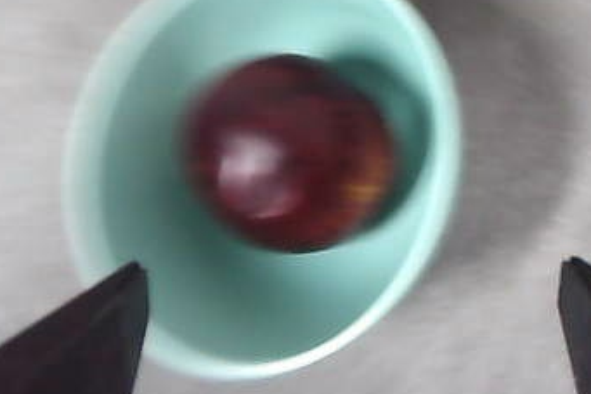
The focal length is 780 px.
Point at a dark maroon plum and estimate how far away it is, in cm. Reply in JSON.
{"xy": [290, 153], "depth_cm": 21.8}
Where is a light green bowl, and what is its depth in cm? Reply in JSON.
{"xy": [240, 309], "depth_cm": 23.9}
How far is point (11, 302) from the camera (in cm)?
31.4
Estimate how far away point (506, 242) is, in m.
0.24
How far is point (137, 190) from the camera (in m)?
0.25
